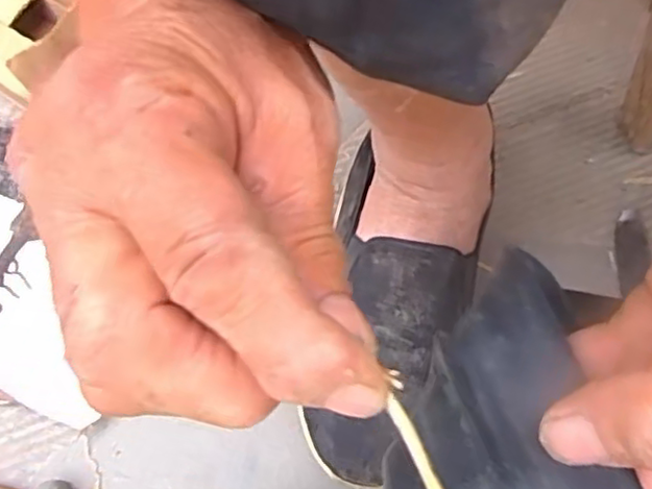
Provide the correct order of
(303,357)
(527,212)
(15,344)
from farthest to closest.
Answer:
(527,212), (15,344), (303,357)

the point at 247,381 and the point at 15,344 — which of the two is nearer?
the point at 247,381

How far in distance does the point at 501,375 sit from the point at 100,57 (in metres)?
0.123

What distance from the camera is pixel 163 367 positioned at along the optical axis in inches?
5.16

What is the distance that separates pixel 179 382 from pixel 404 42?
0.283 feet

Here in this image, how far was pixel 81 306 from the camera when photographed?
129 mm

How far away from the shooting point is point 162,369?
0.131 metres

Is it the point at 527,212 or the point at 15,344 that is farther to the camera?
the point at 527,212

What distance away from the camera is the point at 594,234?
1.541ft

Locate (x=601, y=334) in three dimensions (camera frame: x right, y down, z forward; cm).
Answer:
(7.6, 2.5, 18.7)

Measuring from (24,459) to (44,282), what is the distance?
0.113 m

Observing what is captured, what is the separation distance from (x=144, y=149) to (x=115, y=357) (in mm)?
40

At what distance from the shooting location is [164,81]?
0.449 ft

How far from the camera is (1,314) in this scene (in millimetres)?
432

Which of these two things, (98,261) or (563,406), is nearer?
(98,261)

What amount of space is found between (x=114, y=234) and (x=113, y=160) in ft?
0.051

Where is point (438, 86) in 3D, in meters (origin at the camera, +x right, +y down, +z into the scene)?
(0.027, -0.037, 0.162)

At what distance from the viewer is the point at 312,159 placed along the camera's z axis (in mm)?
155

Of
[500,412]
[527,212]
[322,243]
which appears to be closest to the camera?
[322,243]

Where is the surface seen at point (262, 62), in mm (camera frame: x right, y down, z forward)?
(-14, -41, 155)

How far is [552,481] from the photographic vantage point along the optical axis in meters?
0.159

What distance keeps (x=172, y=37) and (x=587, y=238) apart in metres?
0.388

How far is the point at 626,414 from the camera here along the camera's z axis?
142mm
